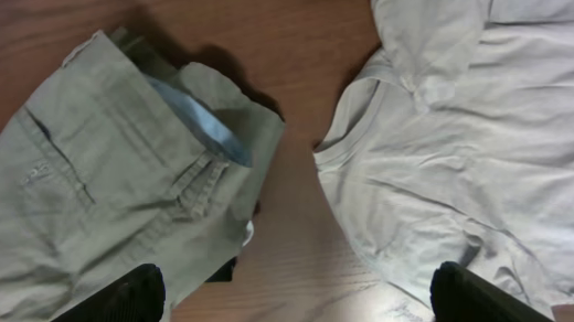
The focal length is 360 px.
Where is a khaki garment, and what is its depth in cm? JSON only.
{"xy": [98, 193], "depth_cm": 31.6}
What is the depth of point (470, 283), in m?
0.078
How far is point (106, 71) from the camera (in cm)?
33.6
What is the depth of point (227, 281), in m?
0.404
